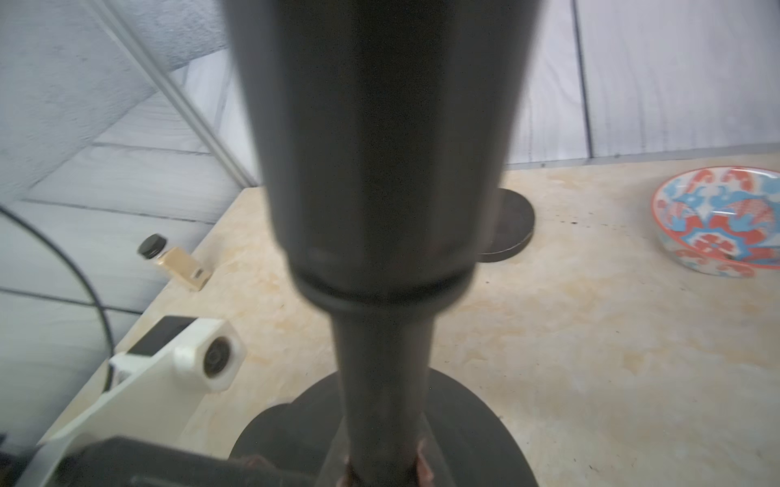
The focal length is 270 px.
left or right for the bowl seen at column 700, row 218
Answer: right
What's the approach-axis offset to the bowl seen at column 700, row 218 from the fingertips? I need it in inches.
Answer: 8.6
